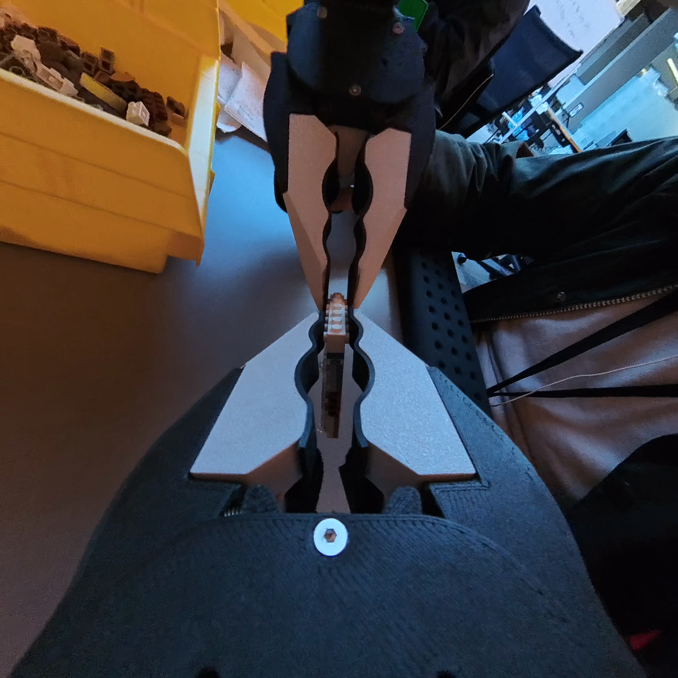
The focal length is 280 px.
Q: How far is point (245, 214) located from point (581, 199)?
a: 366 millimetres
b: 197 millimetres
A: a: 366 millimetres
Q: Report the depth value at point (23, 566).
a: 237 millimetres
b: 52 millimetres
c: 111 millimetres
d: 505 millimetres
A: c: 111 millimetres
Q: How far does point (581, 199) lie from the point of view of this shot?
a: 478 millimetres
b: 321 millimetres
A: b: 321 millimetres
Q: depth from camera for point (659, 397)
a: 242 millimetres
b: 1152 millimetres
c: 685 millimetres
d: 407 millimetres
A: a: 242 millimetres
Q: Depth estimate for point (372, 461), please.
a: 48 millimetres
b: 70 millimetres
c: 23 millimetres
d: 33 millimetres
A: b: 70 millimetres
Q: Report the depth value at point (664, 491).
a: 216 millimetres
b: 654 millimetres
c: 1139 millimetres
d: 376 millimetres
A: a: 216 millimetres
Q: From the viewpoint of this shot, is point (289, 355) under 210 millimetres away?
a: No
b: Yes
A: b: Yes
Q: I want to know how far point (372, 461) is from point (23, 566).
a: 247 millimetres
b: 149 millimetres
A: b: 149 millimetres
